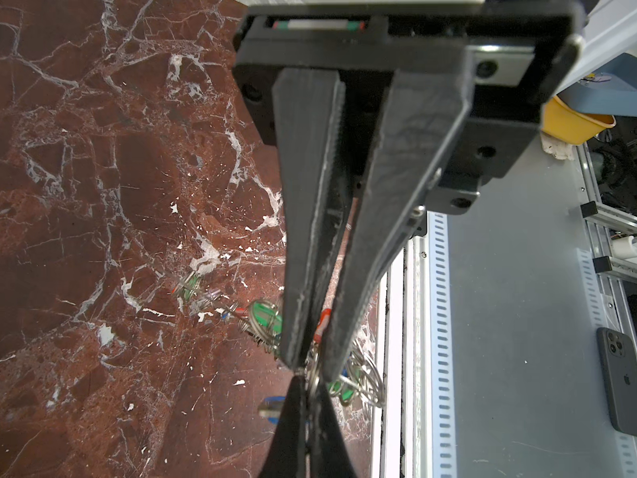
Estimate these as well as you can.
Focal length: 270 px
Now determine: the spot at 210,96 or the spot at 536,119, which is farther from the camera?
Answer:
the spot at 210,96
What distance separates the spot at 44,142 from the camera? A rough figure will do.
Answer:
32 centimetres
How much distance separates the camera from the spot at 593,93? A rough figure will do.
Answer:
54 centimetres
